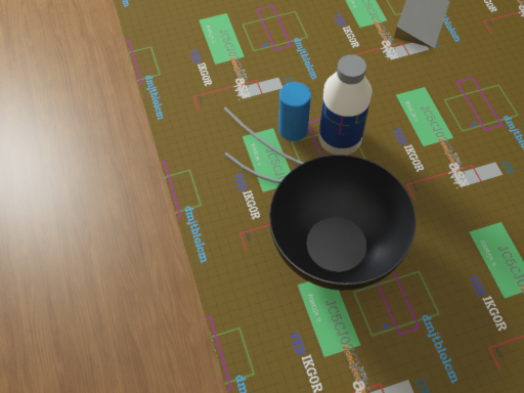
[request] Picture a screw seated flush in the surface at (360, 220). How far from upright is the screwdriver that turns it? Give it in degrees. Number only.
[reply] 35
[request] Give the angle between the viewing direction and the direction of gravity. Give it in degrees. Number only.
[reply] 29
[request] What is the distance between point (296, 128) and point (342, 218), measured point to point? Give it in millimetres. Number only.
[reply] 122
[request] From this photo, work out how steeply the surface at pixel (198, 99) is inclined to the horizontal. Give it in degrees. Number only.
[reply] 0
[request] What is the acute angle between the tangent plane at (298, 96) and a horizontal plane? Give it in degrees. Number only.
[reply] 0
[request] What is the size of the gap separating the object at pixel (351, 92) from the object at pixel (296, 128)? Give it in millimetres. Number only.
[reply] 14
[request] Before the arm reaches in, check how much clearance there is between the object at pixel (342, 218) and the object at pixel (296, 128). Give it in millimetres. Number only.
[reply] 71
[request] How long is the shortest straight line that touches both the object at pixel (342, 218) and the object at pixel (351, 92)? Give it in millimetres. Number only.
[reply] 45
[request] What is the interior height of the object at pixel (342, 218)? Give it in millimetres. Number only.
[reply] 68
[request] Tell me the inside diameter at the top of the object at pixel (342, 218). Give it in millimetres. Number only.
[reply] 149
